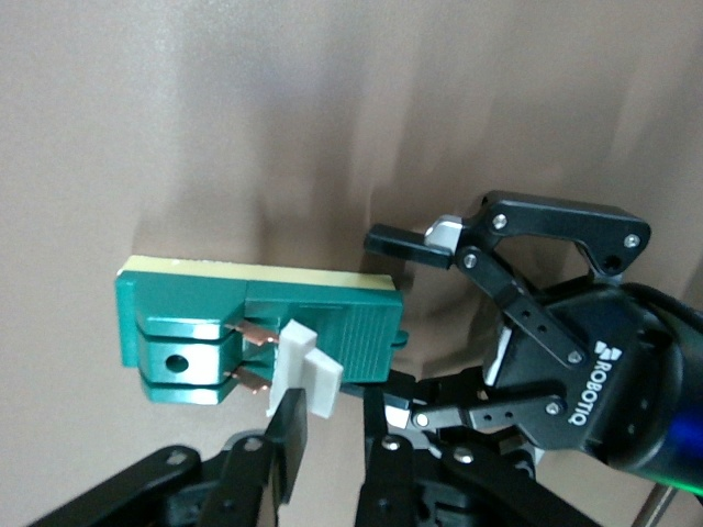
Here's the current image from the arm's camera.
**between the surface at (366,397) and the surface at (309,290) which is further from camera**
The surface at (309,290).

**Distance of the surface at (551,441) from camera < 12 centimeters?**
No.

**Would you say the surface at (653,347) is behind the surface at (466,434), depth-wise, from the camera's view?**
No.

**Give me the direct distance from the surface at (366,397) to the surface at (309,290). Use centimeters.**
~5.5 centimeters.

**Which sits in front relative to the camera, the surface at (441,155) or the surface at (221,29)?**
The surface at (221,29).

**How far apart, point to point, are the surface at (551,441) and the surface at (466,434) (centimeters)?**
~3.8 centimeters.

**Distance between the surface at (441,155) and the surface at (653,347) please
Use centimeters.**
~11.4 centimeters.

